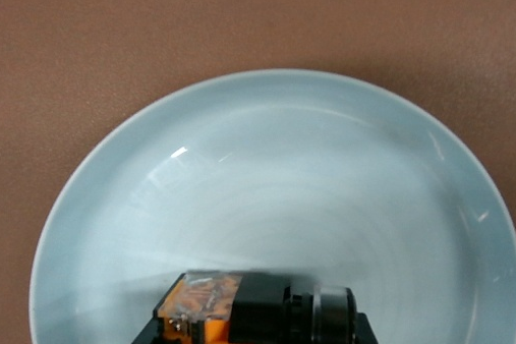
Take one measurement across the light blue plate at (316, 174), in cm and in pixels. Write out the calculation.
Physical size ≈ 16.8 cm
Opposite edges: (45, 226), (513, 228)
Size in pixels = √((513 − 45)² + (228 − 226)²) = 468 px
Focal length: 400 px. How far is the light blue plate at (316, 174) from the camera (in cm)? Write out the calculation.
Depth = focal length × physical size ÷ size in pixels = 400 × 16.8 ÷ 468 = 14.4 cm
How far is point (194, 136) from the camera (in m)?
0.143
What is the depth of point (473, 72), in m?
0.153
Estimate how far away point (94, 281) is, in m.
0.152
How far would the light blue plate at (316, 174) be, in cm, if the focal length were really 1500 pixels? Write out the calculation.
Depth = focal length × physical size ÷ size in pixels = 1500 × 16.8 ÷ 468 = 53.8 cm
